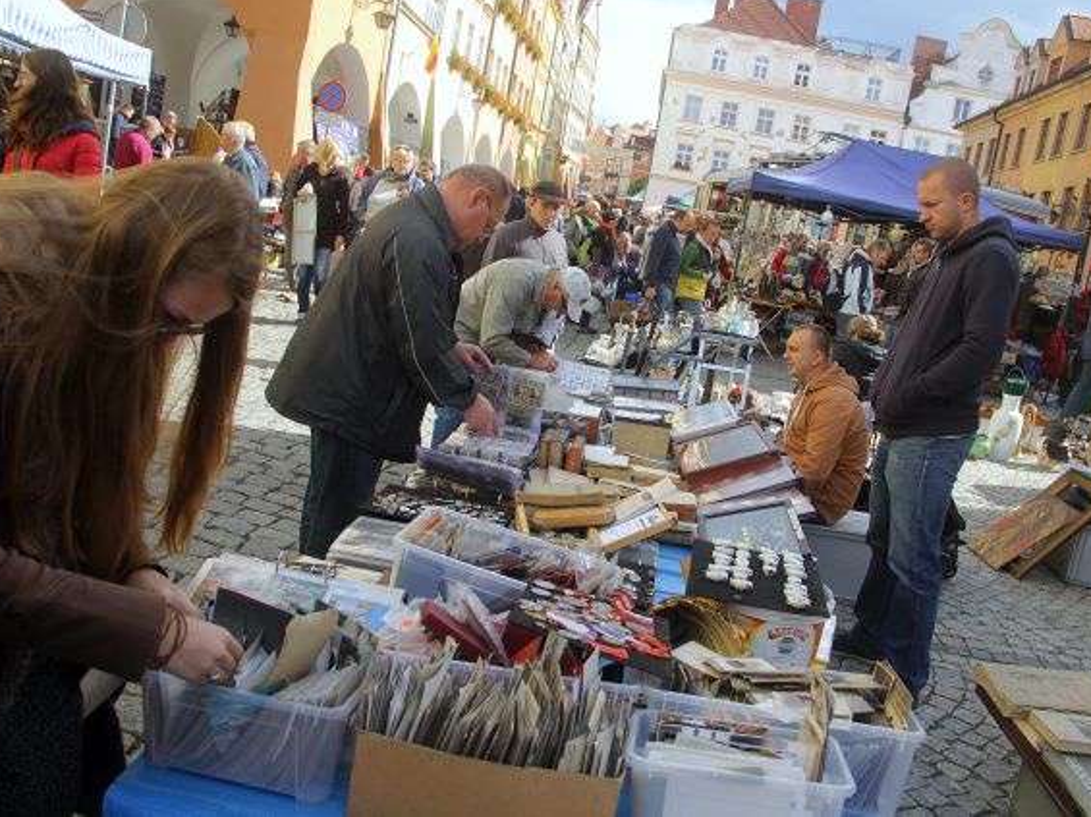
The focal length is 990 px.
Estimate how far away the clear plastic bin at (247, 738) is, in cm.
162.1
